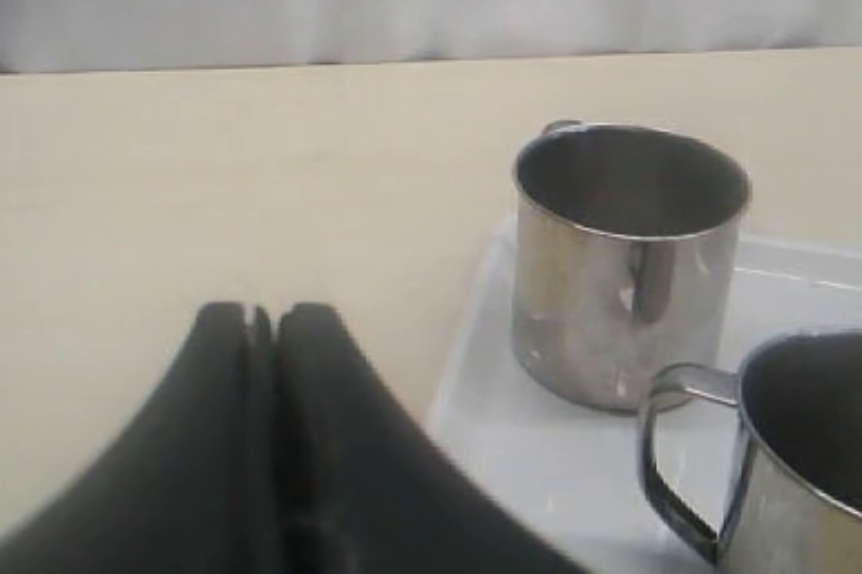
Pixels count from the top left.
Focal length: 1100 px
What's the grasp width for one of the steel mugs, in centimeters? No need to be exact.
8

Estimate the camera's range to the tray. Give it in centimeters. No need to be exact.
41

Sanity check: how long is one of the steel mugs really, in centimeters? No need to be exact.
11

